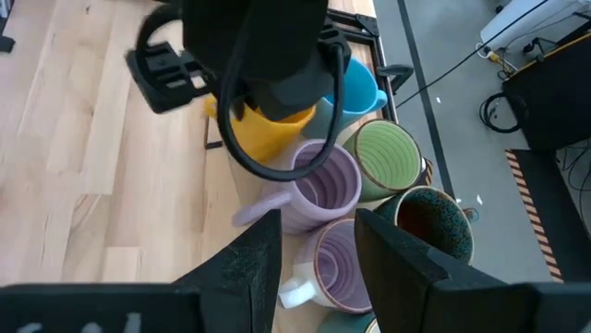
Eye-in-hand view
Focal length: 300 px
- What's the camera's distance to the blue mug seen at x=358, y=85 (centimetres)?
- roughly 39.8 centimetres
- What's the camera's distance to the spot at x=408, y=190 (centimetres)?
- roughly 32.0 centimetres
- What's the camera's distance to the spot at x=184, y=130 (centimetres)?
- roughly 53.3 centimetres
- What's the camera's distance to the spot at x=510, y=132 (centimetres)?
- roughly 208.5 centimetres
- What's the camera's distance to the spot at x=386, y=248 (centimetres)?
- roughly 7.8 centimetres
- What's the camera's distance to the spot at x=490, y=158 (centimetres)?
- roughly 198.2 centimetres
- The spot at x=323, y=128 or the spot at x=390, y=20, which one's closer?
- the spot at x=323, y=128
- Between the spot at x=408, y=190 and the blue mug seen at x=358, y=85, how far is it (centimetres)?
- roughly 15.9 centimetres
